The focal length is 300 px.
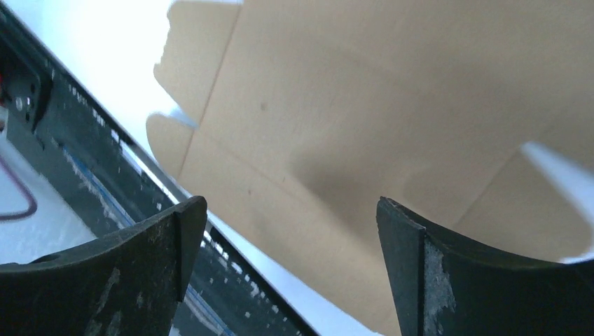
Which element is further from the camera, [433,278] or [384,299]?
[384,299]

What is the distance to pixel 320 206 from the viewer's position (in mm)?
196

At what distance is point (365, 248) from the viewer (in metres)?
0.189

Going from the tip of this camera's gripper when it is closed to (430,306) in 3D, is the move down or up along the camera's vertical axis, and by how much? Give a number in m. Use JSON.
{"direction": "down", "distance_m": 0.022}

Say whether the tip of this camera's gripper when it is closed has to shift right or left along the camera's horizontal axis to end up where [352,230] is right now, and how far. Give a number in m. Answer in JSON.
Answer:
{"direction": "right", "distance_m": 0.037}

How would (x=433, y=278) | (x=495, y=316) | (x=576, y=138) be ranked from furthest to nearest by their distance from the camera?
(x=576, y=138), (x=433, y=278), (x=495, y=316)

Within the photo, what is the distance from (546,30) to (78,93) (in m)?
0.344

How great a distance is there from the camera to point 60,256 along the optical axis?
7.9 centimetres

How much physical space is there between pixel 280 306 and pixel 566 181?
0.638 feet

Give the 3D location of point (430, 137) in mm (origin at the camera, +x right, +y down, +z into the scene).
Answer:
(67, -15, 158)

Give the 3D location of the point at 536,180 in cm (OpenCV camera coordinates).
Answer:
(11.1, 0.6, 14.3)

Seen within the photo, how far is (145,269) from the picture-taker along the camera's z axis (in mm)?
93

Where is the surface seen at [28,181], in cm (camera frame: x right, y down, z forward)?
(-32.0, 1.7, 35.1)

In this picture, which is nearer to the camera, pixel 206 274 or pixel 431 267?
pixel 431 267

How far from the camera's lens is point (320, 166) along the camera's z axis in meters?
0.189

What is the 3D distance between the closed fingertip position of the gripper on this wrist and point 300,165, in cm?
5.0

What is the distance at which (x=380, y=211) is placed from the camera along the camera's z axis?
0.469ft

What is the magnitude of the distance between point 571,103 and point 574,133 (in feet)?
0.043

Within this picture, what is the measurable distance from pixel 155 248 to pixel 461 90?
14.9 centimetres

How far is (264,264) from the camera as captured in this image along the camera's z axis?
22.9 cm

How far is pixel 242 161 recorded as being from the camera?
0.703 feet

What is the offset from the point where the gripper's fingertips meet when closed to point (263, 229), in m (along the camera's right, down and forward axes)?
(-0.022, 0.027, 0.071)

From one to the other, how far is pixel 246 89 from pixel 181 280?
0.408ft

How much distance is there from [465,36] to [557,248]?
0.111m

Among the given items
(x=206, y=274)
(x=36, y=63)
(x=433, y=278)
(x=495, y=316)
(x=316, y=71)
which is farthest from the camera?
(x=36, y=63)

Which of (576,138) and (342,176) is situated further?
(342,176)

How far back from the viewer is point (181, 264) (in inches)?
4.71
